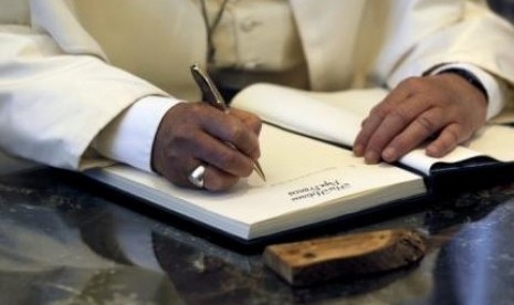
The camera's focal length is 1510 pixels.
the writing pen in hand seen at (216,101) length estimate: 0.13 m
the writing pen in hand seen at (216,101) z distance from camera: 1.48 m
